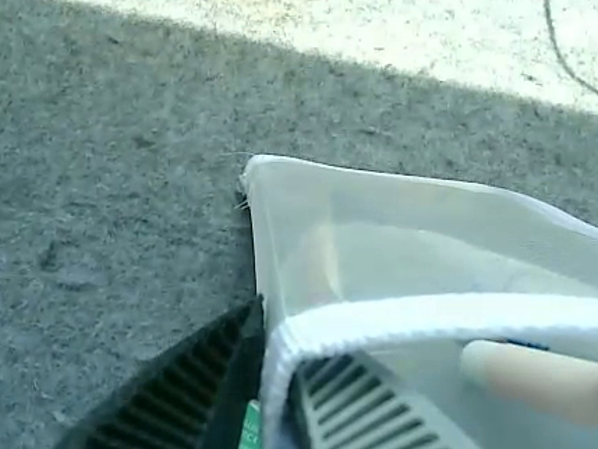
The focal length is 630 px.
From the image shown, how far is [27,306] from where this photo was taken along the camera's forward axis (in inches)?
11.21

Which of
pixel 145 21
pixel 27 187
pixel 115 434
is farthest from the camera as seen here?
pixel 145 21

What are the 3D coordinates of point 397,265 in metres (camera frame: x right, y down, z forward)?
(0.043, 0.018, 0.276)

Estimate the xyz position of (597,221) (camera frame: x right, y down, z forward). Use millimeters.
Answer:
(147, -2, 314)

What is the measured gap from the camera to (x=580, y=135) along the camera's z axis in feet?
1.06

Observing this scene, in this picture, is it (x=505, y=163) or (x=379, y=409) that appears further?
(x=505, y=163)

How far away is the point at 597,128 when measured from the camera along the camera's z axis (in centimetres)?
32.6

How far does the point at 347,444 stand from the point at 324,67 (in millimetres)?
256

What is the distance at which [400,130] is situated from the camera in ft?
1.04

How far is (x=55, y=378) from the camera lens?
279mm

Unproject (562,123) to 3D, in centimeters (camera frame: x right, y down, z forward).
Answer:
(13.4, -5.1, 32.5)

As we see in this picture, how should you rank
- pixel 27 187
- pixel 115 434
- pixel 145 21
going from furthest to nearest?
pixel 145 21 → pixel 27 187 → pixel 115 434

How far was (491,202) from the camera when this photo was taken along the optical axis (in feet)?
1.01

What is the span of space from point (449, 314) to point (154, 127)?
0.23m

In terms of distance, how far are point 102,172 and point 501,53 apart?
212 millimetres

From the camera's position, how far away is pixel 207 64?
12.50 inches

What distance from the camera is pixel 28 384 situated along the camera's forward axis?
0.911 feet

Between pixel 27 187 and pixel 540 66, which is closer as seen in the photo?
pixel 27 187

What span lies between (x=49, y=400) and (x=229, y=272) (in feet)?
0.32

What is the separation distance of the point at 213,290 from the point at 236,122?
8.4 centimetres

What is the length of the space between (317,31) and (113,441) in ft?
0.89

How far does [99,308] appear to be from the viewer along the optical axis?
287mm

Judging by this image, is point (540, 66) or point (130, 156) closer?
point (130, 156)
